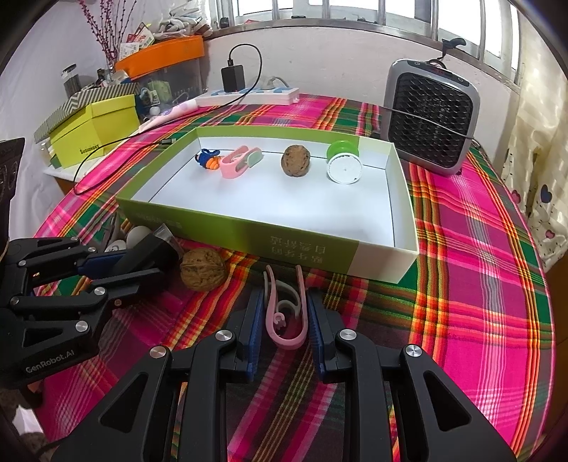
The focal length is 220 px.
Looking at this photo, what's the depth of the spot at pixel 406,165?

approximately 22.5 cm

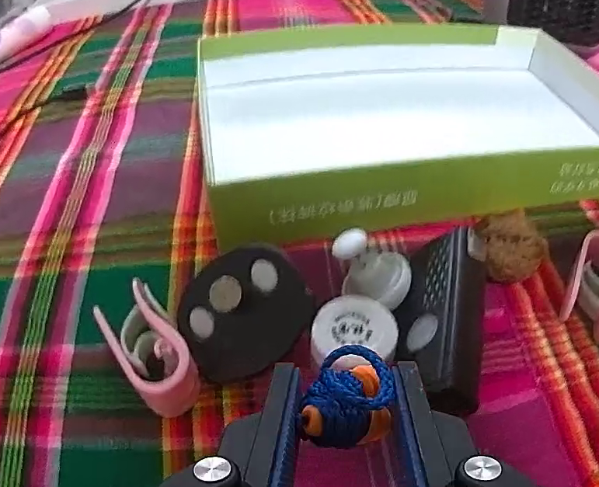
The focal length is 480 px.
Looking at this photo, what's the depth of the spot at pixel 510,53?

approximately 30.3 cm

